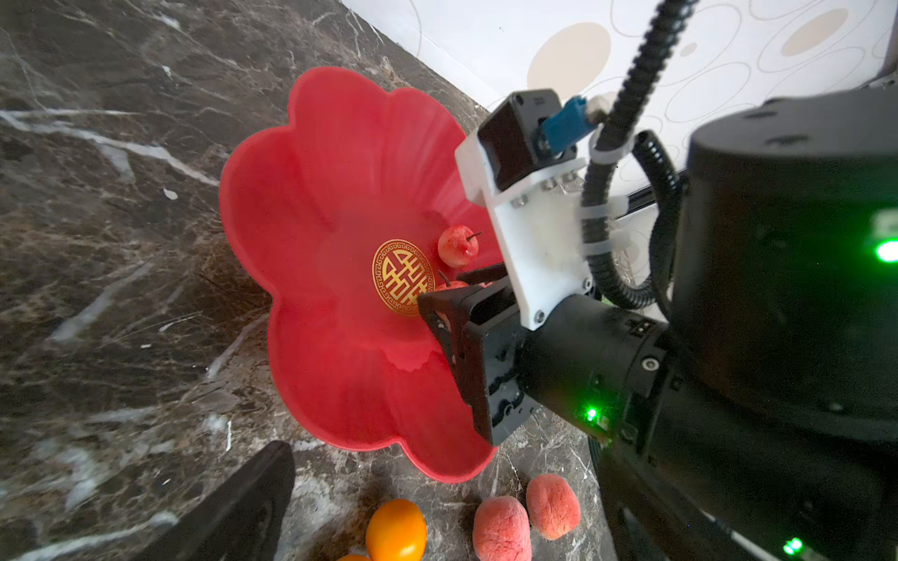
(1) Along the approach axis, how far is the red flower-shaped fruit bowl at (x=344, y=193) ahead of the jaws in meters? Answer in a sentence.
Solution: Moving straight along its axis, the tool tip reaches the level of the red flower-shaped fruit bowl after 0.165 m.
(2) Relative to where the hand is now, is the red flower-shaped fruit bowl left or right? Answer in a sentence.
Solution: The red flower-shaped fruit bowl lies to the gripper's left.
